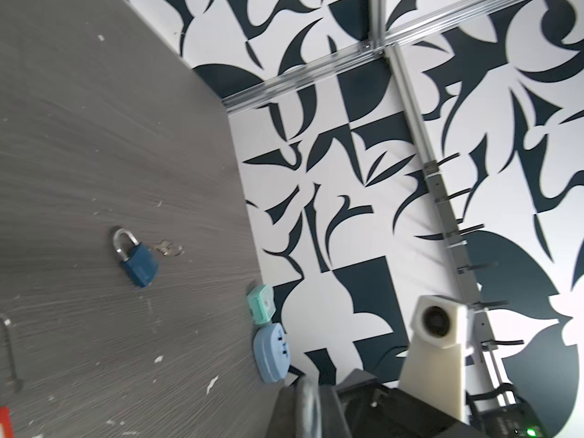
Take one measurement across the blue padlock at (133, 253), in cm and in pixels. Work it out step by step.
True size ≈ 6.6 cm
Edges: (117, 229), (151, 281)
Size in the image = √((151 - 117)² + (281 - 229)²) = 62 px
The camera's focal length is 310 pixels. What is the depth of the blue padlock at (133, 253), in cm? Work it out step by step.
Distance from the camera = focal length × true size / size in the image = 310 × 6.6 / 62 = 33.0 cm
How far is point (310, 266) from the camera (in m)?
0.78
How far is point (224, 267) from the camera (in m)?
0.57
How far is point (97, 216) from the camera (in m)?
0.33
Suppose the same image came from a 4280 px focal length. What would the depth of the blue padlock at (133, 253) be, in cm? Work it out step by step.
Distance from the camera = focal length × true size / size in the image = 4280 × 6.6 / 62 = 455.6 cm
